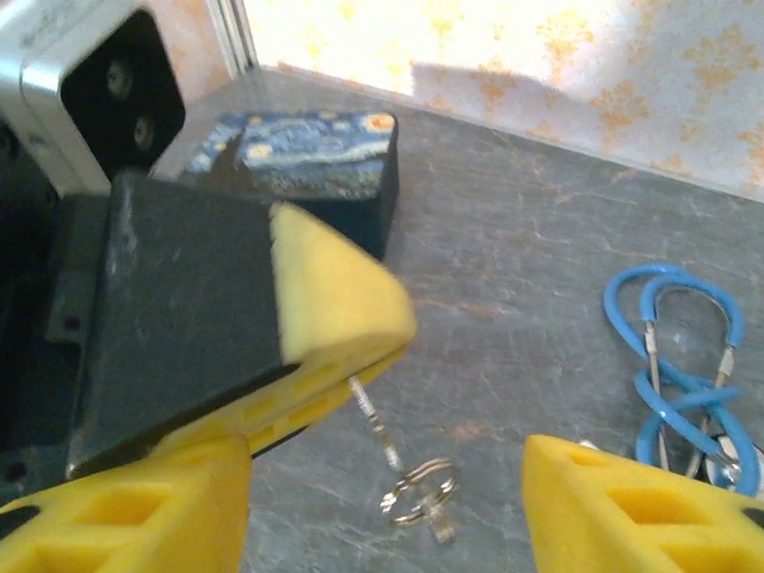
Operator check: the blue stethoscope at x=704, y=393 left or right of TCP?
right
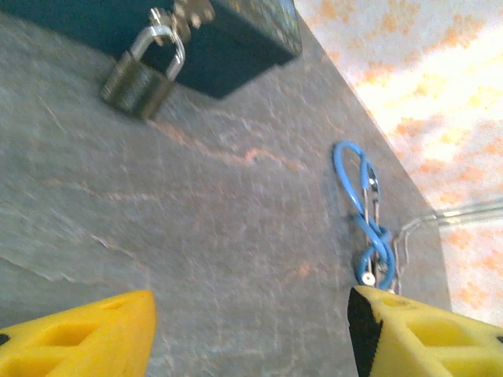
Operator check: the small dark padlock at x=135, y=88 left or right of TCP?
left
